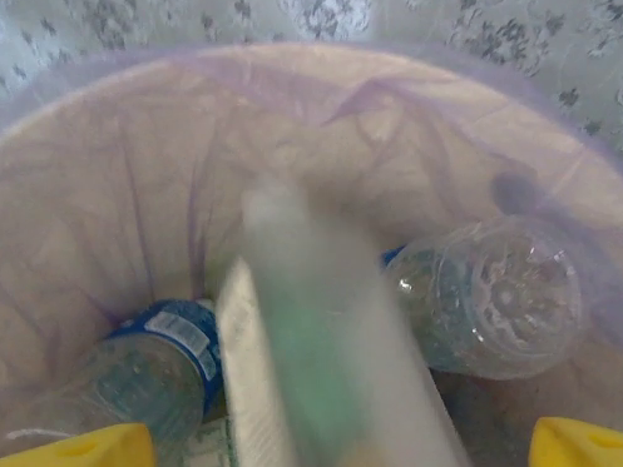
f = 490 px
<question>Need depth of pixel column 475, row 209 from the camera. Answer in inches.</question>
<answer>8.6 in or so.</answer>
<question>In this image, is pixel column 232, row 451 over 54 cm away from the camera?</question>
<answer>nope</answer>
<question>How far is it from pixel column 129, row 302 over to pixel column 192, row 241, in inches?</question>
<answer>1.8 in</answer>
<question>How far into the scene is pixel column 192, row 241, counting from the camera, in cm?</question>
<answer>Around 26.0 cm.</answer>
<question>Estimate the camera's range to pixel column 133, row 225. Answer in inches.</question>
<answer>8.8 in or so.</answer>
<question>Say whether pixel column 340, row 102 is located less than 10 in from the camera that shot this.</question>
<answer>yep</answer>
